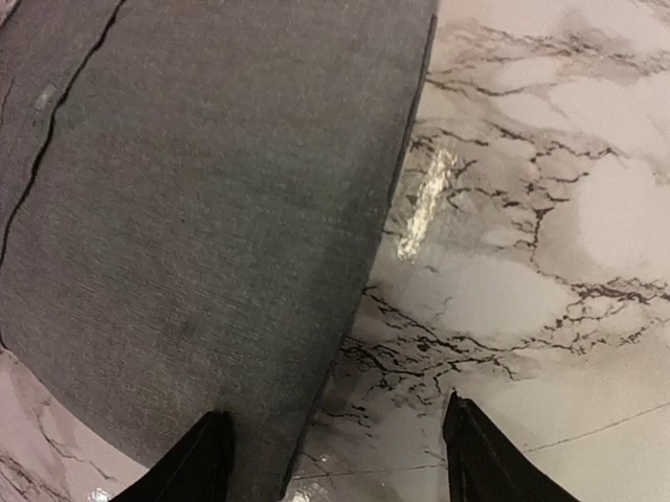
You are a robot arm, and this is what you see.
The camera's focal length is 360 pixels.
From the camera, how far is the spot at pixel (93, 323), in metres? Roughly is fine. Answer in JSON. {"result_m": 0.11}
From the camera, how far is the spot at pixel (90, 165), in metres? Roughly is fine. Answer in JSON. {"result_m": 0.12}
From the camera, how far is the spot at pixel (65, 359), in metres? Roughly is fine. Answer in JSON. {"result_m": 0.11}
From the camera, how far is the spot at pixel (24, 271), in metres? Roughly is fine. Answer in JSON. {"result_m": 0.12}
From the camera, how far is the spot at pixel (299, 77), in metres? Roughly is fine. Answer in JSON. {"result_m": 0.11}
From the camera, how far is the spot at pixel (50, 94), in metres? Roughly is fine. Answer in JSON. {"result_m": 0.14}
